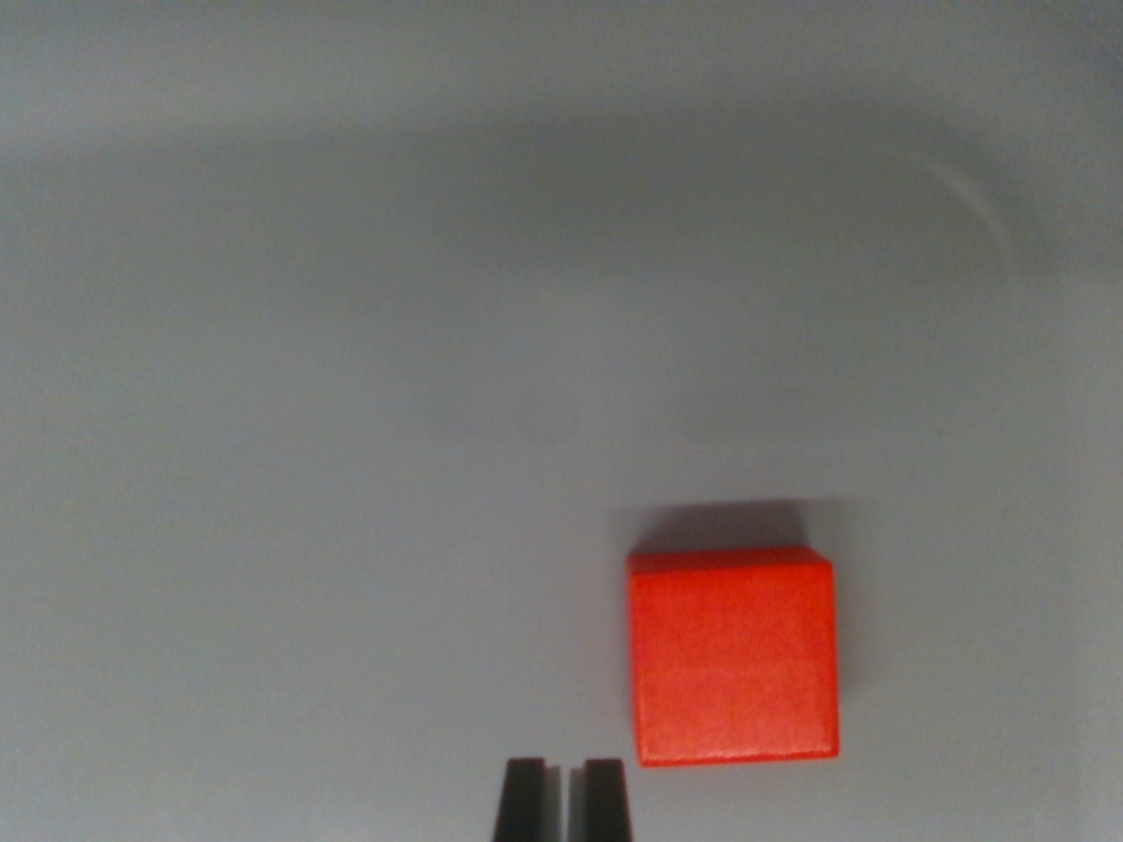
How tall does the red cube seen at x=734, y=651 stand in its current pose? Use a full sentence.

The red cube seen at x=734, y=651 stands 2.2 cm high.

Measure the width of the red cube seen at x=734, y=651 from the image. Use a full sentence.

In reality, the red cube seen at x=734, y=651 is 4.5 cm wide.

